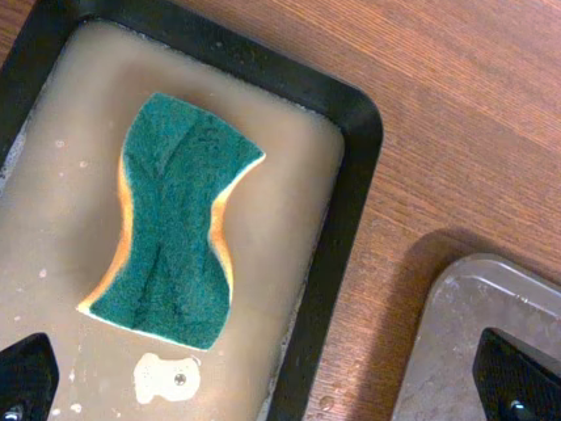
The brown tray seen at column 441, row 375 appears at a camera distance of 278 mm.
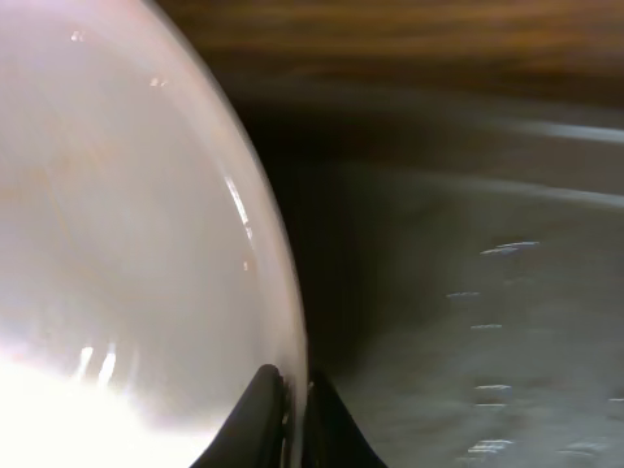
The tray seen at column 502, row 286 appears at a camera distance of 102 mm.
